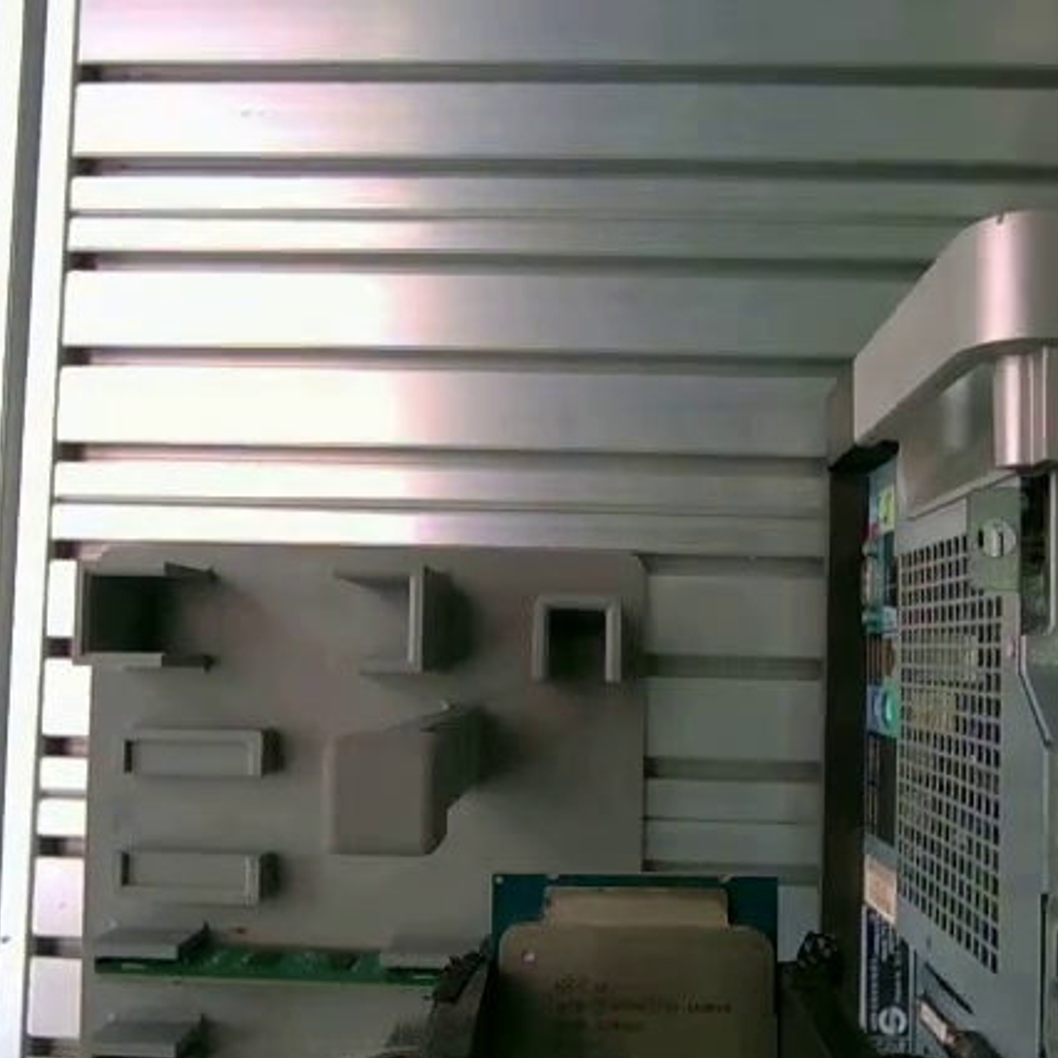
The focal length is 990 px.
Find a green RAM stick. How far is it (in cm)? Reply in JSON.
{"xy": [259, 957], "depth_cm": 36.4}
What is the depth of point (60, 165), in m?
0.40
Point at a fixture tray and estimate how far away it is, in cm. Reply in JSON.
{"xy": [358, 773], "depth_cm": 24.1}
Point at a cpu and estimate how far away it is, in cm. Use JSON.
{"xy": [629, 1041], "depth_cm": 15.1}
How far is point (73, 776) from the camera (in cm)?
39.2
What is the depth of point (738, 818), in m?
0.38
